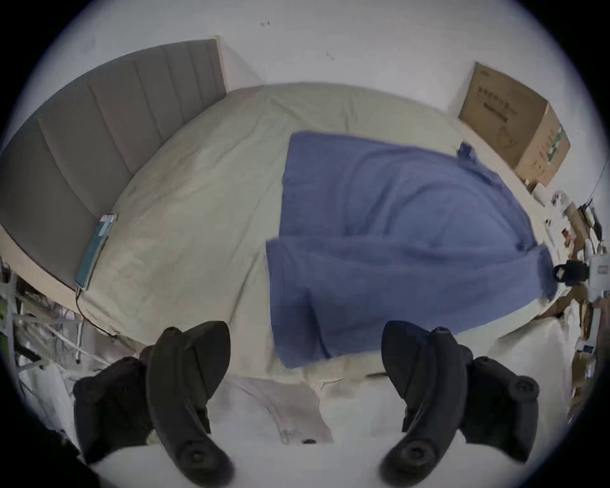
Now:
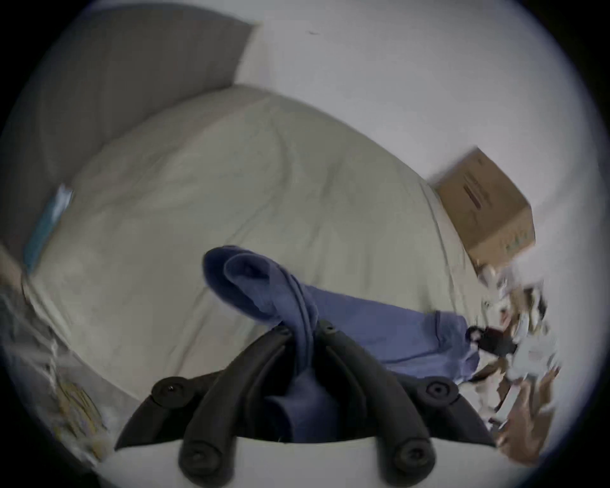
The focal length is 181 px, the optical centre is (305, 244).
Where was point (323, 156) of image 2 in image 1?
[334, 110]
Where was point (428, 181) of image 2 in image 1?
[448, 111]
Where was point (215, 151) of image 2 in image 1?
[233, 136]
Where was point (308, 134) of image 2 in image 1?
[313, 100]
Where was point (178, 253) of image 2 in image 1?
[221, 213]
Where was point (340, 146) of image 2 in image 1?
[347, 100]
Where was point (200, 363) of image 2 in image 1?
[260, 309]
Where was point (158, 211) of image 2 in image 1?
[196, 192]
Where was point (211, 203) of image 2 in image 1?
[242, 169]
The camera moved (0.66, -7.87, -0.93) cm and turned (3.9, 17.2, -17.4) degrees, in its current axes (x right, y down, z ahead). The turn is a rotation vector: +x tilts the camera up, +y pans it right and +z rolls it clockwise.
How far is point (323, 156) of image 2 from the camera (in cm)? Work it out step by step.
In image 1: (334, 110)
Lens distortion: too large to triangulate
Estimated depth ~ 48.5 cm
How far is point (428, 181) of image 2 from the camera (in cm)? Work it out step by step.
In image 1: (448, 111)
Lens distortion: too large to triangulate
Estimated depth ~ 107.0 cm
